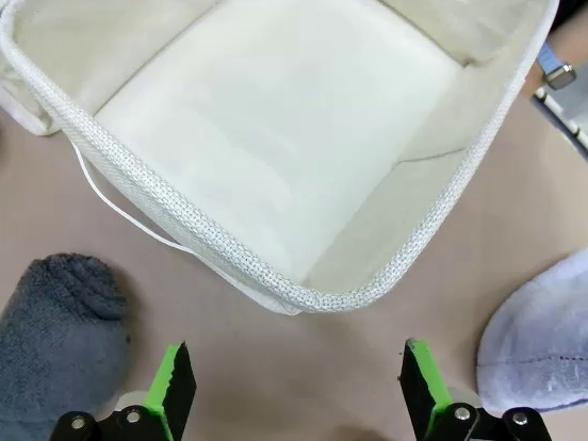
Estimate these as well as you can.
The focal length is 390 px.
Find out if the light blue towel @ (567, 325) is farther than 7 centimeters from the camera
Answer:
Yep
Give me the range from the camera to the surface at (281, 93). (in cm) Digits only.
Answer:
28.1
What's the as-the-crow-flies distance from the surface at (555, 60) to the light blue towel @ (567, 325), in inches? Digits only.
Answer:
14.4
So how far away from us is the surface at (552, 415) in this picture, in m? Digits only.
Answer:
0.261
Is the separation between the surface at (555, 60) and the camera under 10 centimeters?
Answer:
Nope
